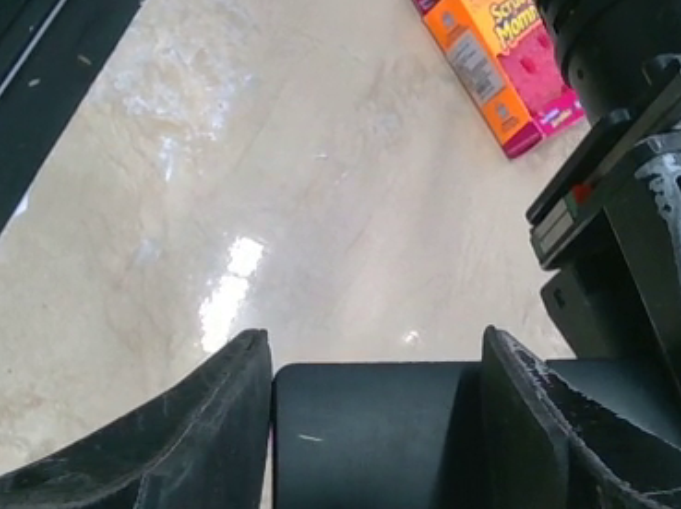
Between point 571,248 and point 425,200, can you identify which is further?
point 425,200

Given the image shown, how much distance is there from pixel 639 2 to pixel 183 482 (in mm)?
164

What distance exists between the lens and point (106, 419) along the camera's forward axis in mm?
378

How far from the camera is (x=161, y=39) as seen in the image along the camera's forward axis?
1.509ft

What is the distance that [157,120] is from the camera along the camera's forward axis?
442 mm

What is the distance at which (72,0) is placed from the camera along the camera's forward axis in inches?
17.46

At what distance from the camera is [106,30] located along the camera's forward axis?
446mm

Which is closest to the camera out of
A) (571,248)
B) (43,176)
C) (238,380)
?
(238,380)

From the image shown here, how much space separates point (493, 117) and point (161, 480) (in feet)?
1.67

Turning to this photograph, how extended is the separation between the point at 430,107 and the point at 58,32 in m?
0.26

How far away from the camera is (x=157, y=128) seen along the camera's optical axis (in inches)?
17.31

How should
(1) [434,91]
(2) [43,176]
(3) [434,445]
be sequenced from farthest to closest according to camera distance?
(1) [434,91]
(2) [43,176]
(3) [434,445]

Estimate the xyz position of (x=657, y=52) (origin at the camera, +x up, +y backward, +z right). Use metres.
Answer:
(0.051, -0.176, 0.079)

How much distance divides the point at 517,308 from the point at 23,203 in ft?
1.07

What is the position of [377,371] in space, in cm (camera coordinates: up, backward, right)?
(-2.3, -14.5, 0.8)

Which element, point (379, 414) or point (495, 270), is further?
point (495, 270)

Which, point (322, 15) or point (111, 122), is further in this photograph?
point (322, 15)

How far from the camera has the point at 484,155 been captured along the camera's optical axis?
1.795 feet

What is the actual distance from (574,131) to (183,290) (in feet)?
1.19

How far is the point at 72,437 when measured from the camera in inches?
14.52

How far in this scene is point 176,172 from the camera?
437 mm

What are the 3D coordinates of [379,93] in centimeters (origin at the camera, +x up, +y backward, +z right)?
(11.6, -52.1, 2.8)

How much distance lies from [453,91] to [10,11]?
30.5 cm
